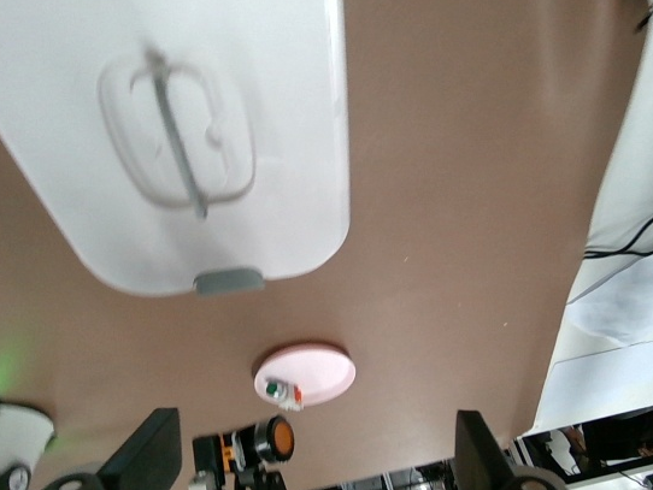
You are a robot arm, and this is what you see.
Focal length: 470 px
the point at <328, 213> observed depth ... 15.9 inches
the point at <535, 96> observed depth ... 20.7 inches
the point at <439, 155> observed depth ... 22.2 inches
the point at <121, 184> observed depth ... 14.1 inches
